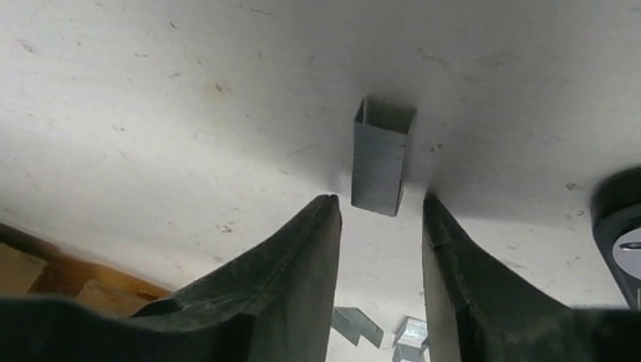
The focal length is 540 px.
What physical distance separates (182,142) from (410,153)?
71 millimetres

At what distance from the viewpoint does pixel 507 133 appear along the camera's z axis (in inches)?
4.44

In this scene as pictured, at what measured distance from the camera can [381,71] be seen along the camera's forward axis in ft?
0.367

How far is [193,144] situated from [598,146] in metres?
0.111

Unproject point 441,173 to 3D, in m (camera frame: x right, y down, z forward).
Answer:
(0.031, -0.002, 0.133)

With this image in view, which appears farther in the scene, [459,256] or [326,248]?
[326,248]

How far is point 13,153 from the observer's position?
216 millimetres

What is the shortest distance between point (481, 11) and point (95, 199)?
0.595 ft

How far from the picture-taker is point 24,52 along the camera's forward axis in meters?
0.155

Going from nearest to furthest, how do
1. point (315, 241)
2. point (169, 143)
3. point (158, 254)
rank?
point (315, 241), point (169, 143), point (158, 254)

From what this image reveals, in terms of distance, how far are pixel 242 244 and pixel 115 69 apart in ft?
0.290

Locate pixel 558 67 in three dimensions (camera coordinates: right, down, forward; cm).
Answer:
(4.4, -2.1, 9.4)

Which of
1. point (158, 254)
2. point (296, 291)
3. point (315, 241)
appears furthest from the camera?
point (158, 254)

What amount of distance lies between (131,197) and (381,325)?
0.114m

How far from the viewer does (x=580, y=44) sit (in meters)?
0.088

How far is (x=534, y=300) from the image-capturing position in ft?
0.247

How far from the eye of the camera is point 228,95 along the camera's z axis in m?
0.138

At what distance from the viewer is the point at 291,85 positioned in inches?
4.95

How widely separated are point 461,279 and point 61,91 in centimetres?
13.2

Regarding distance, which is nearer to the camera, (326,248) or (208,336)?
(208,336)

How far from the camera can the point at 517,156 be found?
118 mm

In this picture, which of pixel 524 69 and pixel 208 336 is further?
pixel 524 69

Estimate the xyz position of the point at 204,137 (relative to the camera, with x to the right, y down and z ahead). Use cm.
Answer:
(-3.2, -1.3, 15.8)
